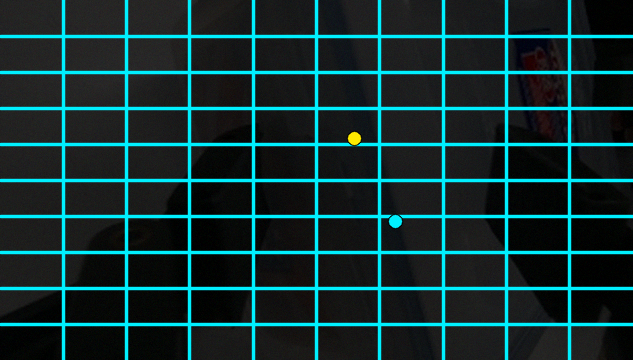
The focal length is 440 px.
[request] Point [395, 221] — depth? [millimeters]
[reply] 89
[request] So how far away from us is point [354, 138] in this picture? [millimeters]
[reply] 88
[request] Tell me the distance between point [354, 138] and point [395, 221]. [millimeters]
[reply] 19
